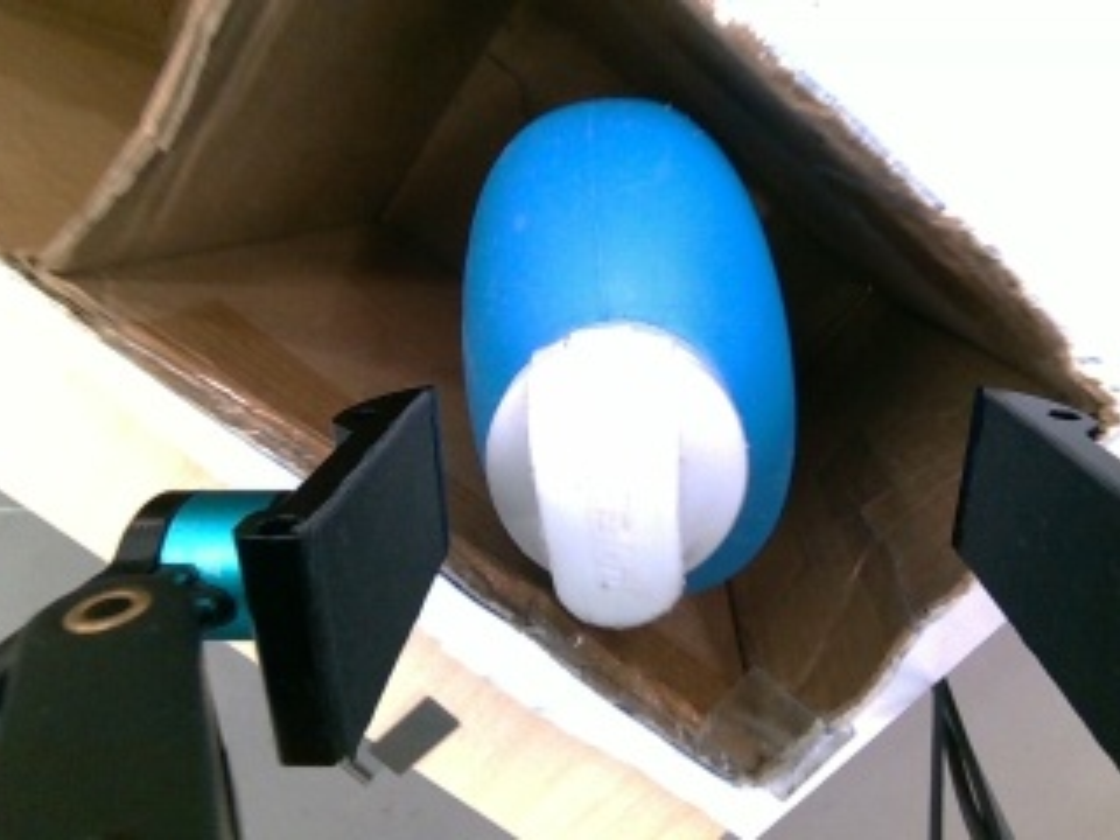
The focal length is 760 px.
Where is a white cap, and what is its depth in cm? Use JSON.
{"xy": [614, 435], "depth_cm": 8.2}
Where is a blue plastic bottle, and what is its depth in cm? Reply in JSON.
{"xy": [624, 316], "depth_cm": 10.1}
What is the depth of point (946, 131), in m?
0.263
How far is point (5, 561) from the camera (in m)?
1.076
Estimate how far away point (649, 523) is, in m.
0.084
